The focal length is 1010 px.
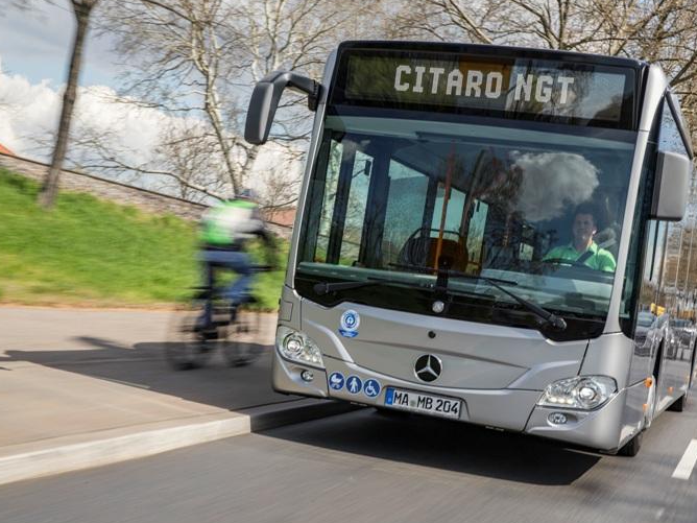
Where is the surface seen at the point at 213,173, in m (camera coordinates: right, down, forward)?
(-4.36, -2.83, 32.76)

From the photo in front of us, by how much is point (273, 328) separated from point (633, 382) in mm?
10742

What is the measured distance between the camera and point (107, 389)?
795 centimetres

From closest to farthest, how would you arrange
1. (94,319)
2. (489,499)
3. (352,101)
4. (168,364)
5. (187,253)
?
(489,499) < (352,101) < (168,364) < (94,319) < (187,253)

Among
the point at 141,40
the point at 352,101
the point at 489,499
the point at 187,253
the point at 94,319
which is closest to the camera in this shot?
the point at 489,499

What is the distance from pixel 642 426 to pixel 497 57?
3.16 m

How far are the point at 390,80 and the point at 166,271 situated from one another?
12.1 meters

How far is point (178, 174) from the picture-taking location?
32.1 m

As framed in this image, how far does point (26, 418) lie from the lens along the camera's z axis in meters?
6.44

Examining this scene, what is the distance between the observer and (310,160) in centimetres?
747

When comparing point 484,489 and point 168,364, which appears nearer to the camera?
point 484,489

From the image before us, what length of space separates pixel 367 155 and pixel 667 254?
283cm

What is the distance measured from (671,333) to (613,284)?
323 centimetres

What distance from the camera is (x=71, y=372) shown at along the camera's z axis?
8.62m

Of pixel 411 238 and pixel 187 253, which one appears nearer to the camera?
pixel 411 238

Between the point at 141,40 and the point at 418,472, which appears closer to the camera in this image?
the point at 418,472

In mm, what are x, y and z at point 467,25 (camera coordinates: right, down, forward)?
(3004, -5930, 25353)

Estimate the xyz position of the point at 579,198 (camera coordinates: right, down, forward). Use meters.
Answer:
(1.56, -0.42, 6.78)

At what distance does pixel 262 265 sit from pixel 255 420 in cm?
307

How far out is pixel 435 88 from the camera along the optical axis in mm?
7294

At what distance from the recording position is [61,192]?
19.5 meters

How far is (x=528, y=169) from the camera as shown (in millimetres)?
6870

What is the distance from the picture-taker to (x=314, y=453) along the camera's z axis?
7.08m
